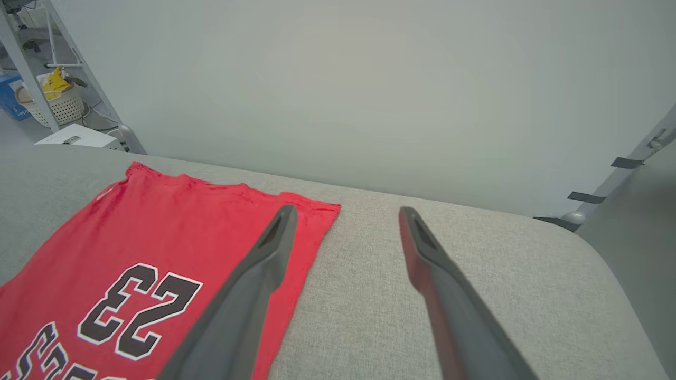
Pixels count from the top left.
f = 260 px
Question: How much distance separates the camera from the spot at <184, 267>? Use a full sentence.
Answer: From where the picture was taken, the spot at <184, 267> is about 28.8 centimeters away.

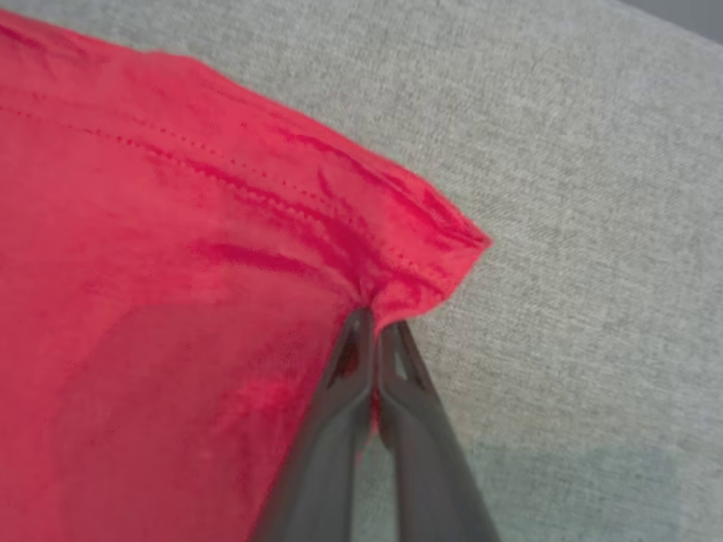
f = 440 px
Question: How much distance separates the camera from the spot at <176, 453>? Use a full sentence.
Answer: From where the picture was taken, the spot at <176, 453> is about 9.9 centimeters away.

